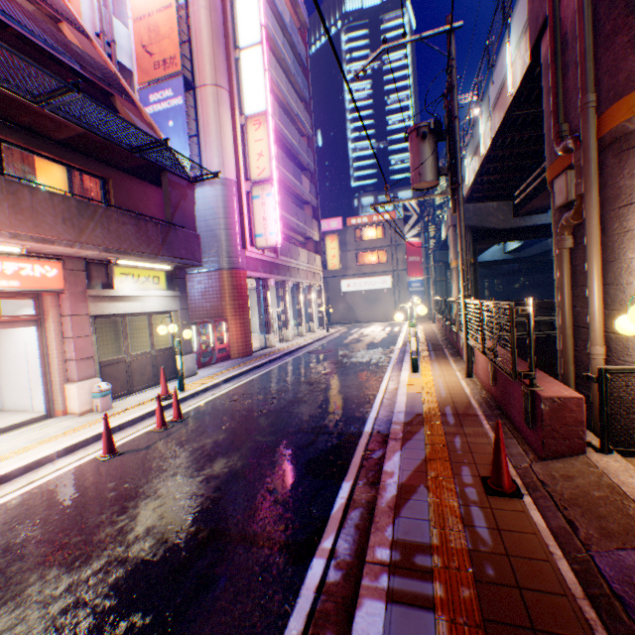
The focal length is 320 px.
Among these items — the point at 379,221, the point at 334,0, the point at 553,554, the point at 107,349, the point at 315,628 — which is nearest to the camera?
the point at 315,628

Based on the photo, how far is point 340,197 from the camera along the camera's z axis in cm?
6731

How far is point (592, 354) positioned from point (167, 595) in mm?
6629

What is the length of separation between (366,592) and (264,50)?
21.7 m

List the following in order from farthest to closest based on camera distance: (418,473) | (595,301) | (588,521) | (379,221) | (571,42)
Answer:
(379,221)
(571,42)
(595,301)
(418,473)
(588,521)

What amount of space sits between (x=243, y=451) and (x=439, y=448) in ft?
11.4

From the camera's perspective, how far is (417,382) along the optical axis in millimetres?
9102

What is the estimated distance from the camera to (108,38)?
15.4m

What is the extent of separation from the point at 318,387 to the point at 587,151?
8260 mm

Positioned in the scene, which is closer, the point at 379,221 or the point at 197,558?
the point at 197,558

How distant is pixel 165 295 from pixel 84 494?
744cm

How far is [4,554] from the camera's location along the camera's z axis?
375cm

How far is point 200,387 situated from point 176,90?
14097 millimetres

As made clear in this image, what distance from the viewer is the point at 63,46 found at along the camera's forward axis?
32.7ft

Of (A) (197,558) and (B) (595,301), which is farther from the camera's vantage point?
(B) (595,301)

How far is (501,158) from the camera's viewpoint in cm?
1734

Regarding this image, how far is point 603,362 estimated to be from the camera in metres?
5.46

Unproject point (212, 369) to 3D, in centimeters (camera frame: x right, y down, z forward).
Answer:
(-446, 222, 1354)

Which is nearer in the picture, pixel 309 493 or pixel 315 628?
pixel 315 628

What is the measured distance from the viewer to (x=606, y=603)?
2412 millimetres

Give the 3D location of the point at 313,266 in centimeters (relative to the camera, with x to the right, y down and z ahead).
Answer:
(-39, -442, 2744)

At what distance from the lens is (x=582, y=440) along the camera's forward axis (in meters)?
4.17

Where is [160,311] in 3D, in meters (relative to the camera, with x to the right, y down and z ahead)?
(-5.48, -0.22, 11.05)
